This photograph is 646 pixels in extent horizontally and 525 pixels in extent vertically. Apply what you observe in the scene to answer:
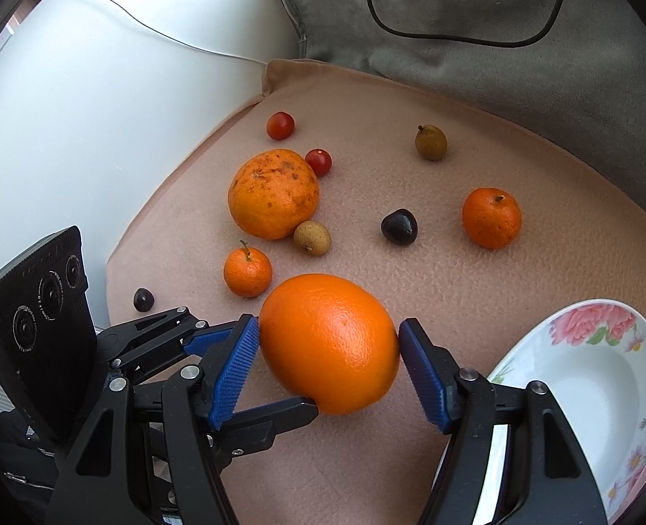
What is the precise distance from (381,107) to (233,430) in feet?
0.96

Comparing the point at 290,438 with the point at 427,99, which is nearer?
the point at 290,438

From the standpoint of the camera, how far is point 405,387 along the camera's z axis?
136 millimetres

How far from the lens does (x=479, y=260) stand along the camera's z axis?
0.15 m

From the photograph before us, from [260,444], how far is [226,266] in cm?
13.0

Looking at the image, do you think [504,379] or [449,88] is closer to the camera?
[504,379]

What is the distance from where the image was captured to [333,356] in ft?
0.33

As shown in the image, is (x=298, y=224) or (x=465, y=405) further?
(x=298, y=224)

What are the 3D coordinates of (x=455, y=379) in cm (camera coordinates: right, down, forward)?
(4.3, 3.9, 7.2)

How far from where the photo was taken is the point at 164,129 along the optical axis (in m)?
0.28

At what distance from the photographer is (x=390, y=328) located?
11.2 centimetres

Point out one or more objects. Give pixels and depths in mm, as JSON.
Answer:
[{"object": "smooth big orange", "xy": [330, 344], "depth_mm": 100}, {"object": "pink cloth", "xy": [474, 309], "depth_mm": 140}, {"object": "brown longan", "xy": [312, 238], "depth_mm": 182}]

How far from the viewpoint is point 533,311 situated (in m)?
0.12

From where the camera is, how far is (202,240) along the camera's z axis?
0.803 feet

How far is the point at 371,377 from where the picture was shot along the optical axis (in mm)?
100

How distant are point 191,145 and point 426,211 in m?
0.33

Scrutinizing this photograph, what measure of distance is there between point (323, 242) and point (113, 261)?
34.7 cm

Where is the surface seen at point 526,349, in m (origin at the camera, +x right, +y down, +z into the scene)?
(0.101, 0.044, 0.097)
